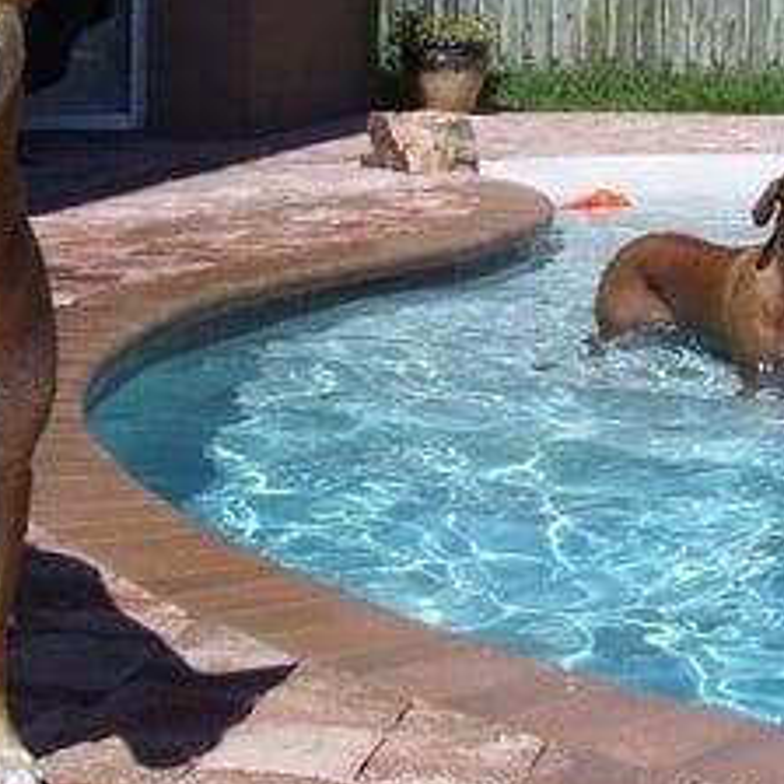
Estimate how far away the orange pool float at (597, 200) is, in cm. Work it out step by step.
Edges: (563, 204), (633, 202)
True span ≈ 31.8 cm
Span in the image = √((633 − 563)² + (204 − 202)²) = 70 px
Focal length ≈ 2490 px
Depth = focal length × true span / span in the image = 2490 × 31.8 / 70 = 1131.2 cm
